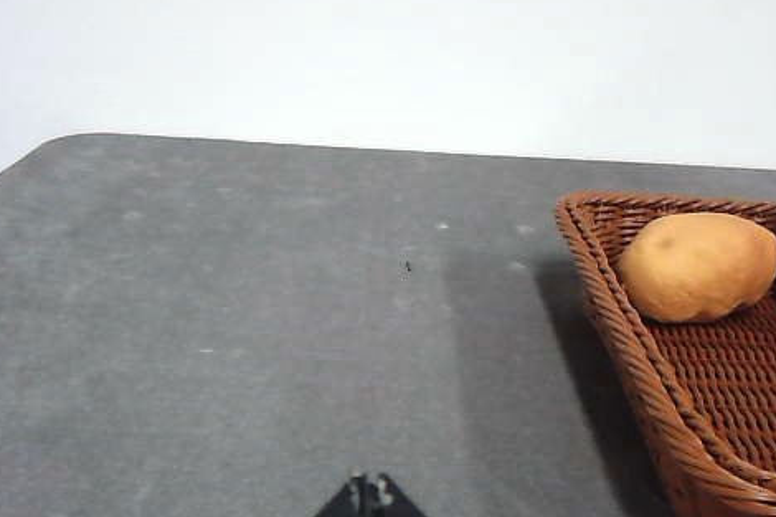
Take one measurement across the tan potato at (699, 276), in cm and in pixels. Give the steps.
True size ~ 6.0 cm
Opposite edges: (699, 213), (699, 321)
Apparent size = 321 - 213 = 108 px
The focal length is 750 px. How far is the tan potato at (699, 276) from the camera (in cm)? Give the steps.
Depth = focal length * true size / apparent size = 750 * 6.0 / 108 = 41.7 cm
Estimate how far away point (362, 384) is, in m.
0.37
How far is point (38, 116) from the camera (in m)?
0.71
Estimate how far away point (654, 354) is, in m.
0.29
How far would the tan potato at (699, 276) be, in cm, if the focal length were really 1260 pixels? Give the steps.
Depth = focal length * true size / apparent size = 1260 * 6.0 / 108 = 70.0 cm
